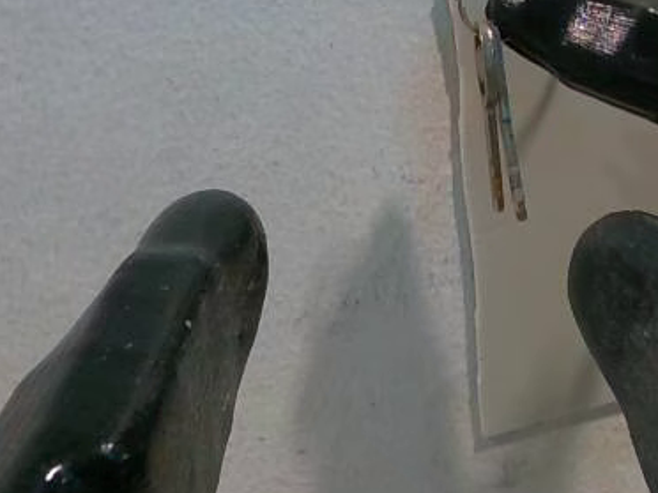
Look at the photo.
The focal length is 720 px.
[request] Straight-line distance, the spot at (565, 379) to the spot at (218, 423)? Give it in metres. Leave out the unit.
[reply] 0.240
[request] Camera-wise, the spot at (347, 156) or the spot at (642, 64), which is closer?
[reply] spot at (642, 64)
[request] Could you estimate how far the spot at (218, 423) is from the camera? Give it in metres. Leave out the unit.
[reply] 0.083
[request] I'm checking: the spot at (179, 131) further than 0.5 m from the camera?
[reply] no
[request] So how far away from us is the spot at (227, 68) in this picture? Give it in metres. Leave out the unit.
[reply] 0.225
